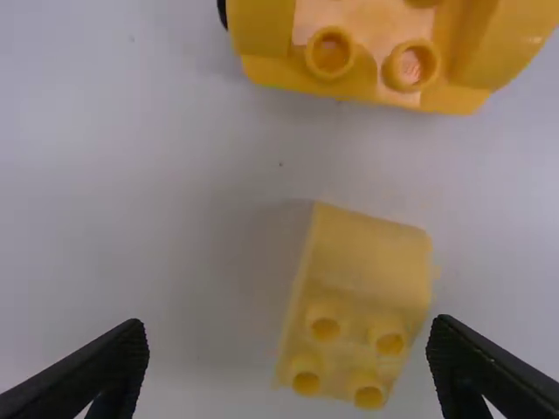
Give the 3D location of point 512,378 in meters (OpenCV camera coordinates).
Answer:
(0.041, 0.030, 0.061)

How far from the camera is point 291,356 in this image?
0.09 metres

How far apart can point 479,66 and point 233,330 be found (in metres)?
0.10

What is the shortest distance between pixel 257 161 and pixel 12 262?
0.08 meters

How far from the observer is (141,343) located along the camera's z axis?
91mm

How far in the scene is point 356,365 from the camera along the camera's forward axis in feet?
0.28

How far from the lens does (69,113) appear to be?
0.09 meters

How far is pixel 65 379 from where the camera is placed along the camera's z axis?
6.2 cm

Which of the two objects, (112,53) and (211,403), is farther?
(211,403)

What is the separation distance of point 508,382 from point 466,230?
1.85 inches

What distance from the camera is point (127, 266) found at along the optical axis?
0.10 metres

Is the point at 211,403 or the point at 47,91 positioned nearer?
the point at 47,91

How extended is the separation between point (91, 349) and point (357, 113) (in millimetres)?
84

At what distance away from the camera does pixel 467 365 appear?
0.07 meters

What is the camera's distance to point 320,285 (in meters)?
0.08

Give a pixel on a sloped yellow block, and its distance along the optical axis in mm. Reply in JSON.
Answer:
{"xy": [358, 289], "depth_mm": 80}

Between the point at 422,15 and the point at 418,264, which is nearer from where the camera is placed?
the point at 422,15

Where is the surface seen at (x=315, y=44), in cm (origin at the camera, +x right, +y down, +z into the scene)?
(0.5, -3.2, 6.4)
